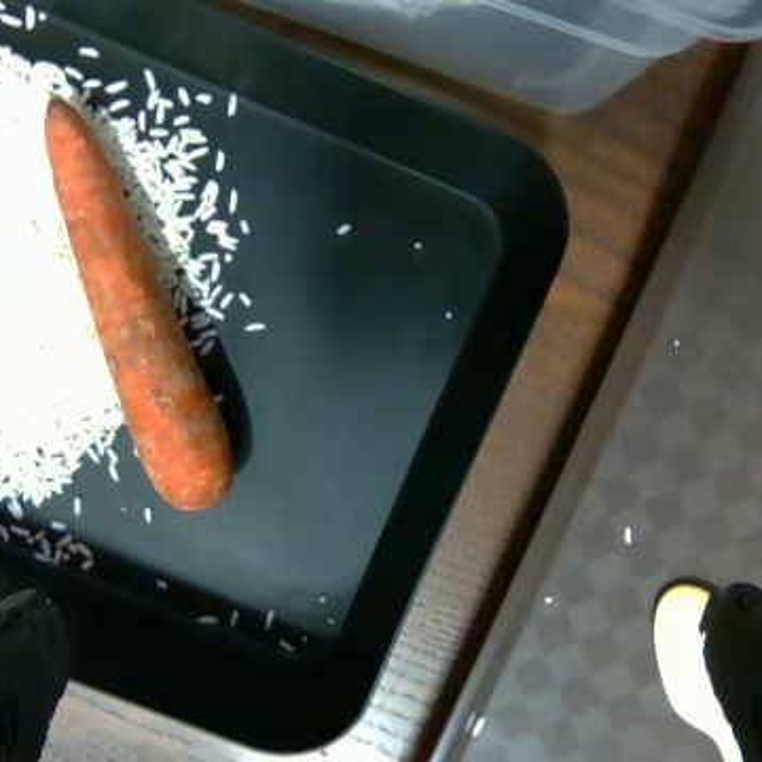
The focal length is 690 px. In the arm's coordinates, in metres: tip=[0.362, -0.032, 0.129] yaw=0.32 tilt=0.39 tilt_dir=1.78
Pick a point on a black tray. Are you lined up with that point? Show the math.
Black tray: pixel (363, 388)
Going straight down, the gripper lands at: (357, 457)
Offset right in the image: about 0.001 m
Offset up in the image: about 0.023 m
Image right, in the arm's axes = (cos(yaw), sin(yaw)) = (cos(0.32), sin(0.32)) = (0.949, 0.315)
Image up, in the arm's axes = (-sin(yaw), cos(yaw)) = (-0.315, 0.949)
Move = offset right * image right + offset up * image up = 0.001 * (0.949, 0.315) + 0.023 * (-0.315, 0.949) = (-0.006, 0.022) m
New position = tip + move = (0.362, -0.032) + (-0.006, 0.022) = (0.356, -0.010) m
Length of the move = sqrt((-0.006)^2 + 0.022^2) = 0.023 m
Lined up (within 0.02 m)? 0.023 >= 0.02, so no
